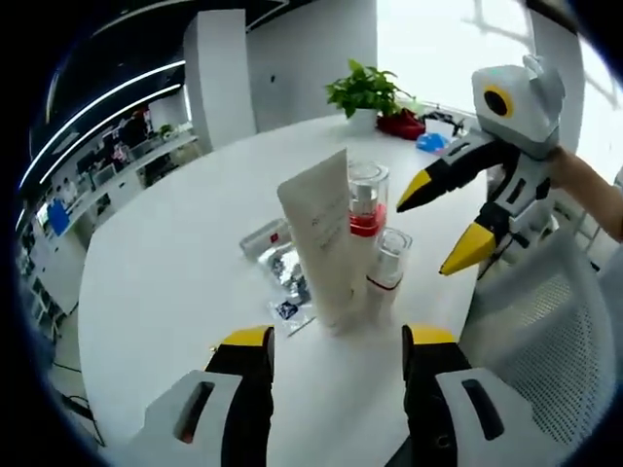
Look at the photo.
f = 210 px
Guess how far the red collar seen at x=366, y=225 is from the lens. 6.2in
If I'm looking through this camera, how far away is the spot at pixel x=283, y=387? 6.7in
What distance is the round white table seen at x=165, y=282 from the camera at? 10.7in
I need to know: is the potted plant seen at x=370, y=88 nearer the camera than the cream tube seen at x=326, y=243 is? no
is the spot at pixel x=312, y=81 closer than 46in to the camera no
